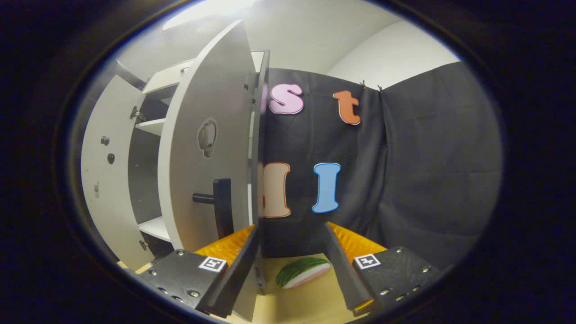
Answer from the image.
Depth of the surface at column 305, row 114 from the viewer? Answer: It's 75.0 centimetres away.
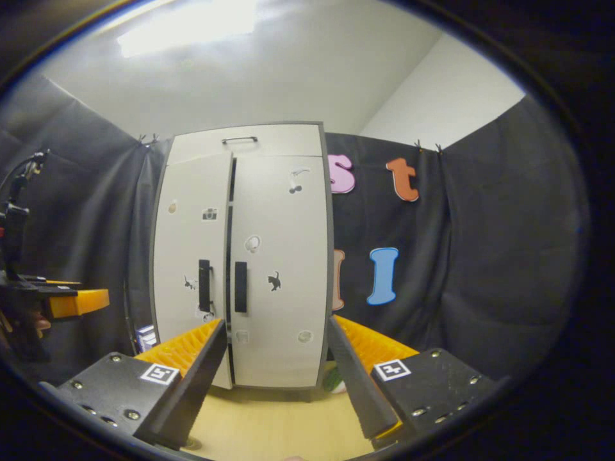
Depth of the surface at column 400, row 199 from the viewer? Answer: It's 100.3 centimetres away.
